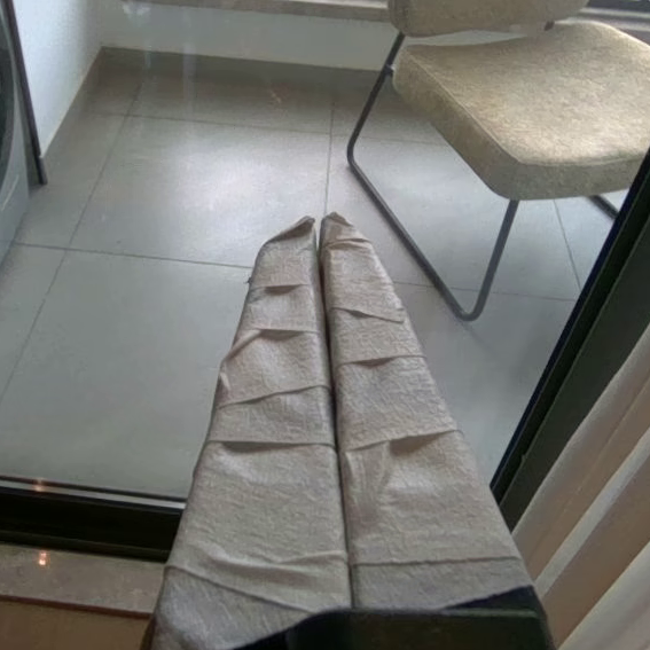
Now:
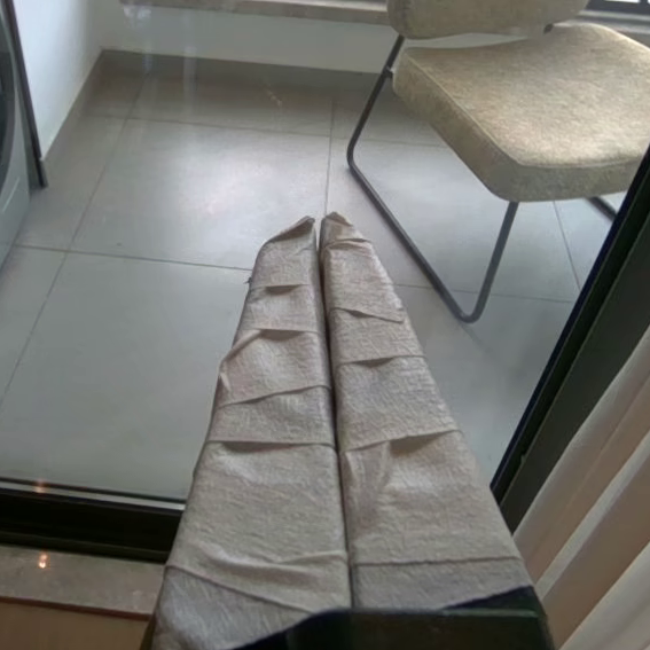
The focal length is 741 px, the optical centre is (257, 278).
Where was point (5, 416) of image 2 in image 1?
[4, 415]
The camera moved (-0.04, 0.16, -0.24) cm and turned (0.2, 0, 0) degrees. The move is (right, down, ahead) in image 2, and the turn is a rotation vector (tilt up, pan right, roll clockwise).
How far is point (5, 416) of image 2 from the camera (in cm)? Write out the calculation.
Same point in image 1: (4, 415)
Lens distortion: small
Without the rotation = (4, 415) rotated by (-0.2, 0, 0) degrees = (4, 418)
Shift in y = 418 - 416 = 2 px, too small to triangulate
Depth ≈ 133.5 cm
